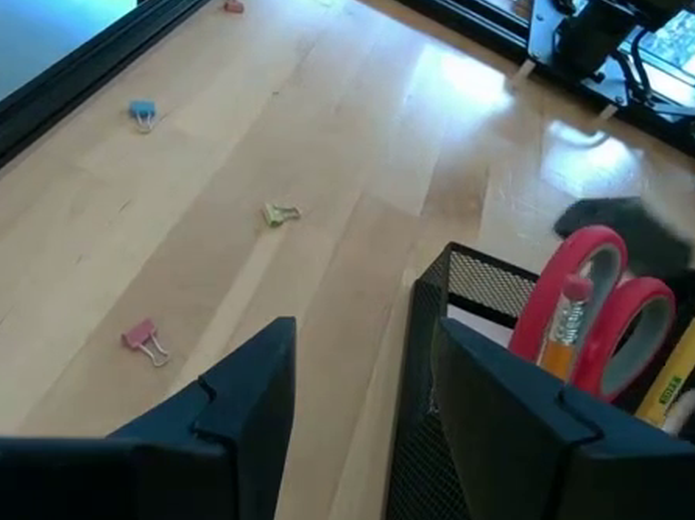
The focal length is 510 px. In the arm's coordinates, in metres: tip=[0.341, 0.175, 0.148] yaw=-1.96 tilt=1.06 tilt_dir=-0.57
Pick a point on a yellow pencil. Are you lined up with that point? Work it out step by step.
Yellow pencil: at (694, 341)
Where the gripper would land if lowered vertically: (239, 504)
Error right in the image: about 0.141 m
Error up in the image: about 0.036 m
Image right, in the arm's axes = (cos(yaw), sin(yaw)) = (cos(-1.96), sin(-1.96)) = (-0.379, -0.925)
Image up, in the arm's axes = (-sin(yaw), cos(yaw)) = (0.925, -0.379)
Move = error right * image right + error up * image up = 0.141 * (-0.379, -0.925) + 0.036 * (0.925, -0.379) = (-0.020, -0.144) m
New position = tip + move = (0.341, 0.175) + (-0.020, -0.144) = (0.321, 0.031) m
Length of the move = sqrt((-0.020)^2 + (-0.144)^2) = 0.145 m
Lined up (within 0.02 m)? 0.145 >= 0.02, so no
